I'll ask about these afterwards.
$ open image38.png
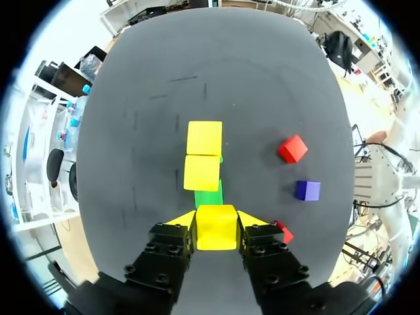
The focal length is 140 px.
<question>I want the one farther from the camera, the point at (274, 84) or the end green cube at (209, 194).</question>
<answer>the point at (274, 84)</answer>
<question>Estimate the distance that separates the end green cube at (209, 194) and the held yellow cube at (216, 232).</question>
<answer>54 millimetres</answer>
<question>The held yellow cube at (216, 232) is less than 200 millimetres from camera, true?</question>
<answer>yes</answer>
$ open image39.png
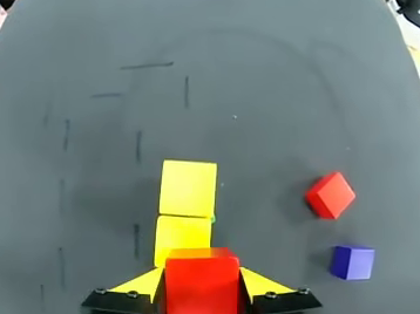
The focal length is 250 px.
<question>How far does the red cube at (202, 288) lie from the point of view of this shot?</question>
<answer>92 millimetres</answer>
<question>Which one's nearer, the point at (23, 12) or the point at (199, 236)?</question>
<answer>the point at (199, 236)</answer>
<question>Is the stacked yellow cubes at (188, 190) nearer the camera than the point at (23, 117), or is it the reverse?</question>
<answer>the stacked yellow cubes at (188, 190)</answer>
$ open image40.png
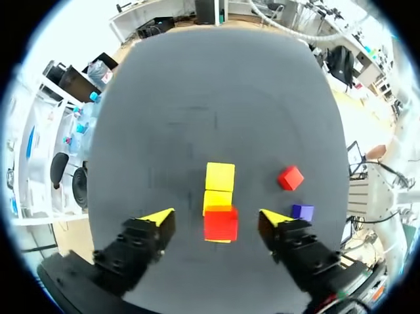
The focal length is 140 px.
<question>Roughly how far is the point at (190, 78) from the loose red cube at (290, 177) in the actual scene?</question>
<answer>296 millimetres</answer>
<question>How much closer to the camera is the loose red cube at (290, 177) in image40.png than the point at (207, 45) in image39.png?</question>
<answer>52 millimetres</answer>
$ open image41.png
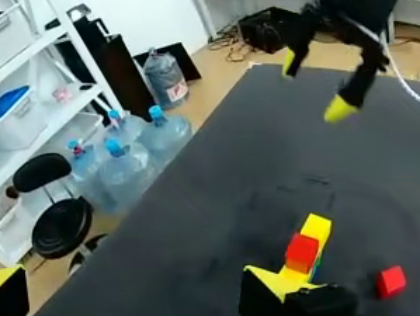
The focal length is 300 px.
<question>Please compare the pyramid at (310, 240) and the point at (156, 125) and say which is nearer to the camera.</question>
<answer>the pyramid at (310, 240)</answer>
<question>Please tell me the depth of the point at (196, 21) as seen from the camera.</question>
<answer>2679 millimetres</answer>
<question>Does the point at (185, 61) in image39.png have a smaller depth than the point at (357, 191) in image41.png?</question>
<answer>yes</answer>
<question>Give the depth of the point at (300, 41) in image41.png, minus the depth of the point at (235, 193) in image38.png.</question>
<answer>149 millimetres</answer>
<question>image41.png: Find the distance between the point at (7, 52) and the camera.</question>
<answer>1114 millimetres</answer>
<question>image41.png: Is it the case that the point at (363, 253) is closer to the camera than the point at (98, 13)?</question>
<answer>yes</answer>
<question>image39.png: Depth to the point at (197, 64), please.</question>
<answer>251 millimetres</answer>
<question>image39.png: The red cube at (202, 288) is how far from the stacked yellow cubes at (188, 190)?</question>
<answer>57 millimetres</answer>
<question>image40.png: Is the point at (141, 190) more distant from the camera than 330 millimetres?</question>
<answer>no</answer>
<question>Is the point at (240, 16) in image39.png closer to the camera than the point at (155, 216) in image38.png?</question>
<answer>no</answer>
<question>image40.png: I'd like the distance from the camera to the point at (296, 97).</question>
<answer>263 millimetres</answer>
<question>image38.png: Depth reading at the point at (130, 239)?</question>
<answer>199 millimetres</answer>
